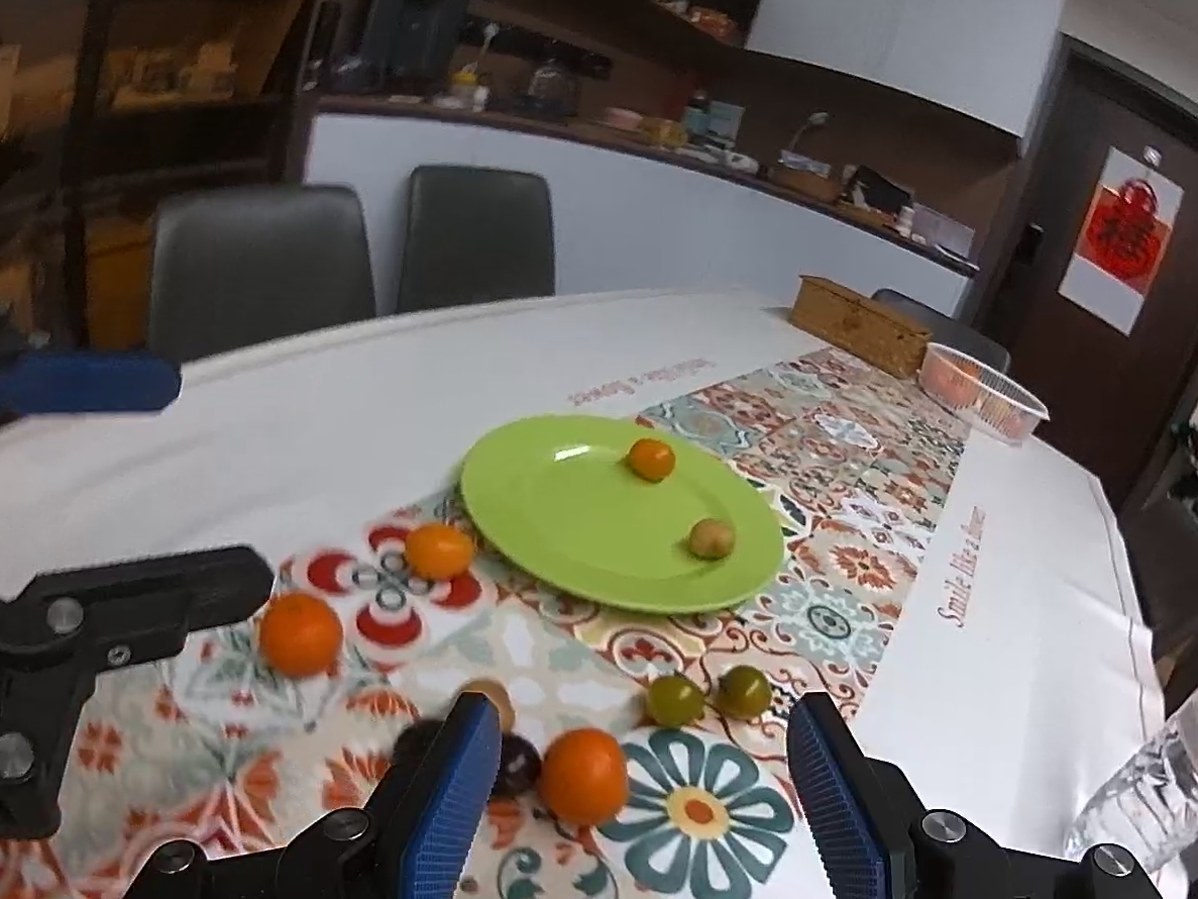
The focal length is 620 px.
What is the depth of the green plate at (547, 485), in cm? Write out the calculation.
Actual span: about 21.7 cm
Edges: (465, 463), (778, 567)
Span in pixels = sqrt((778 - 465)^2 + (567 - 463)^2) = 330 px
Distance from the camera = focal length * actual span / span in pixels = 620 * 21.7 / 330 = 40.8 cm
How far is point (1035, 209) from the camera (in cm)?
178.7
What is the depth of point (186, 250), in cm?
65.8
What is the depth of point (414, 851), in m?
0.073
